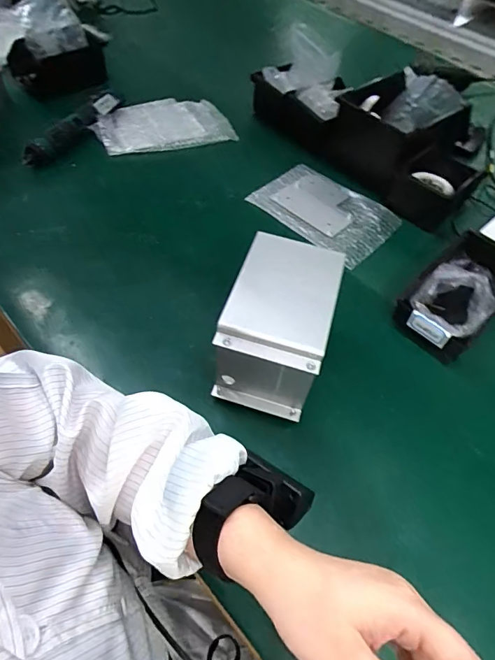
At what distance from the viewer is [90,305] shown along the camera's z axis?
0.548 meters

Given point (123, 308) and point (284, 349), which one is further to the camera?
point (123, 308)

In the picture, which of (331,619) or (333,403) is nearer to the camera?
(331,619)

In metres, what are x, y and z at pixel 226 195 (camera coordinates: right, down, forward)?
(-0.037, -0.231, 0.730)

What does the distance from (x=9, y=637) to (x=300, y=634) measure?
0.150 meters

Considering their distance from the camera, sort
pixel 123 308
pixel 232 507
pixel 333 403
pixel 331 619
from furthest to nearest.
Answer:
pixel 123 308, pixel 333 403, pixel 232 507, pixel 331 619

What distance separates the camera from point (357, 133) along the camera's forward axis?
79.1 cm

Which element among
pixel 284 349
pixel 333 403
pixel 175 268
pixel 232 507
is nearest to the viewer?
pixel 232 507

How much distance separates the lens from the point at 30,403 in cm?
33.1

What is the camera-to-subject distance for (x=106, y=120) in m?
0.755

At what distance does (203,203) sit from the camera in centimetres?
70.2

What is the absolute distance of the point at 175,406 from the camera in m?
0.314

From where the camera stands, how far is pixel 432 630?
220 millimetres

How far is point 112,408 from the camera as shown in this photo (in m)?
0.331

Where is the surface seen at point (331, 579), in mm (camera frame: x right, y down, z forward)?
(47, 140, 238)

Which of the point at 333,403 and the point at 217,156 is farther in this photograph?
the point at 217,156

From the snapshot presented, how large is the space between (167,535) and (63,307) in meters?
0.371

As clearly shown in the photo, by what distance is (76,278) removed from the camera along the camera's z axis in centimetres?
57.5

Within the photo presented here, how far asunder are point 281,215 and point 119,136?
1.044ft

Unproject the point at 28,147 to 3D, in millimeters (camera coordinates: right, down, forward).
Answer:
(-358, -299, 695)

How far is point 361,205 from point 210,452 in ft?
1.819

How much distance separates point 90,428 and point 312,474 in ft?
0.809

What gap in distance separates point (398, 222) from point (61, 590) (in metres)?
0.682
